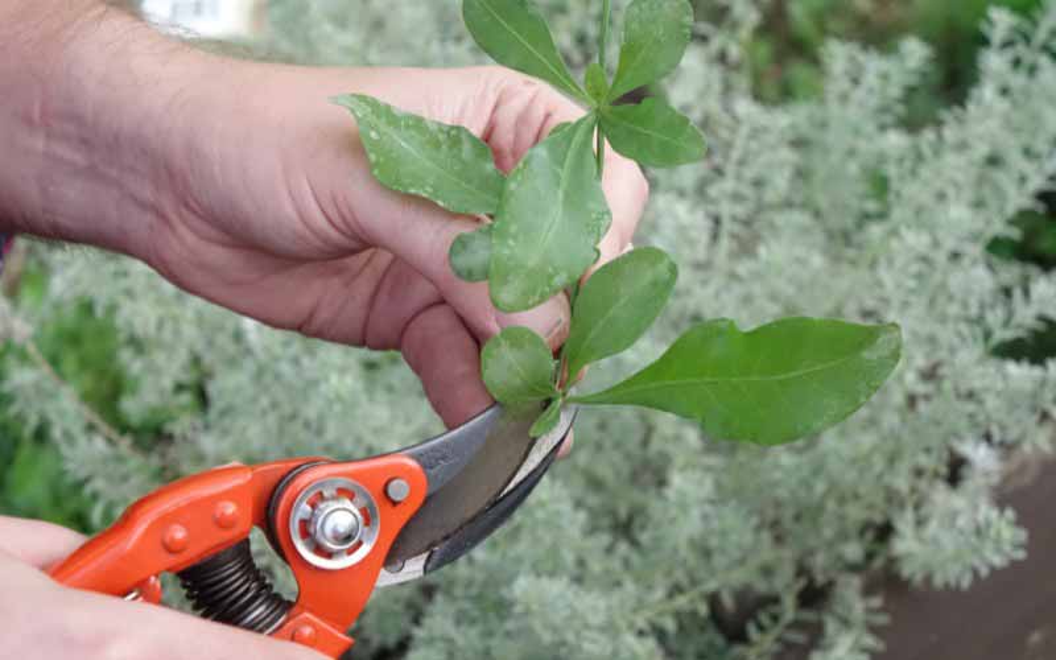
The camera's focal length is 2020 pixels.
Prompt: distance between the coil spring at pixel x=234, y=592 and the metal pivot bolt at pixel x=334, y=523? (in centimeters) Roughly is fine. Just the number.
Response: 3

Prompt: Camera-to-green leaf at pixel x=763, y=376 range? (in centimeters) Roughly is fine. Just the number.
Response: 45

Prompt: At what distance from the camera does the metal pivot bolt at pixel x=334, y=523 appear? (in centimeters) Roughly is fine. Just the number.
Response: 49

